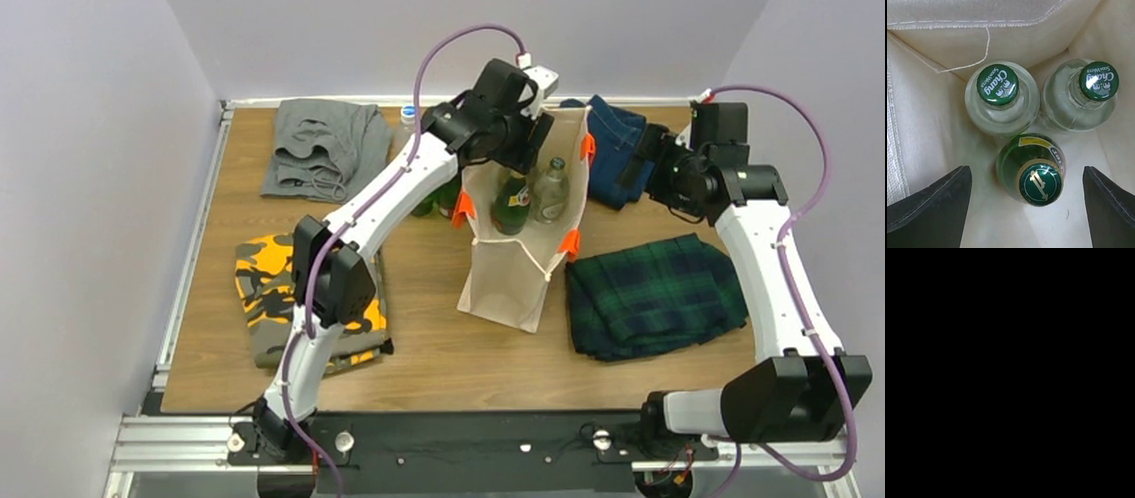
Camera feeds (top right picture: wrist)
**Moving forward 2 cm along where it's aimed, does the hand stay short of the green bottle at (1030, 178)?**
No

